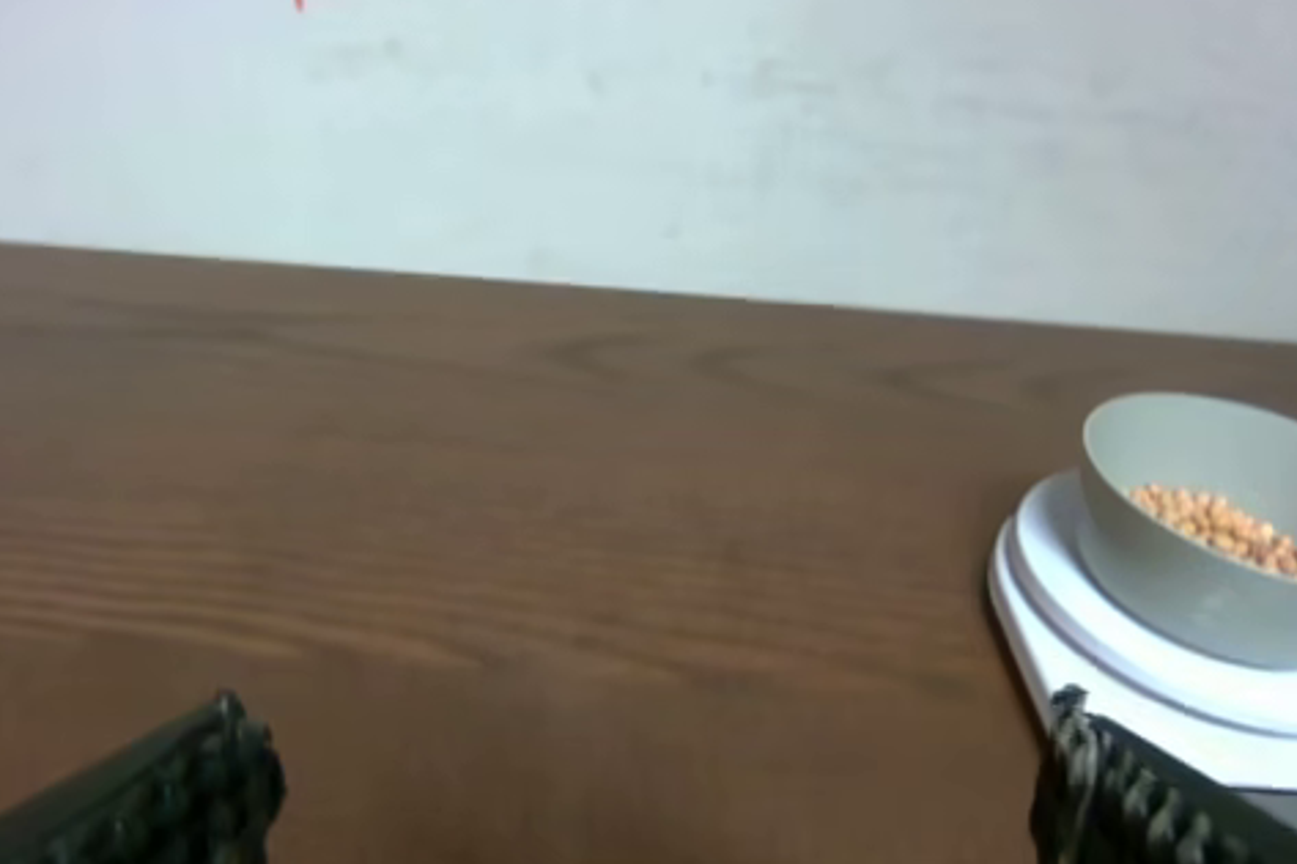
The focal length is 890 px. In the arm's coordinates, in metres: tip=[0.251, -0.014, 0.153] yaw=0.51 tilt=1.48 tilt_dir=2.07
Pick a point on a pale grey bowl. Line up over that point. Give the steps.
Pale grey bowl: at (1185, 442)
Spot straight below the gripper: below the image
Offset right in the image ≈ 0.220 m
Offset up in the image ≈ 0.246 m
Image right, in the arm's axes = (cos(yaw), sin(yaw)) = (cos(0.51), sin(0.51)) = (0.873, 0.488)
Image up, in the arm's axes = (-sin(yaw), cos(yaw)) = (-0.488, 0.873)
Move = offset right × image right + offset up × image up = 0.220 × (0.873, 0.488) + 0.246 × (-0.488, 0.873) = (0.072, 0.322) m
Target = tip + move = (0.251, -0.014) + (0.072, 0.322) = (0.323, 0.308) m
Distance to move = √(0.072² + 0.322²) = 0.330 m
Lined up already (within 0.02 m)? 0.330 ≥ 0.02, so no
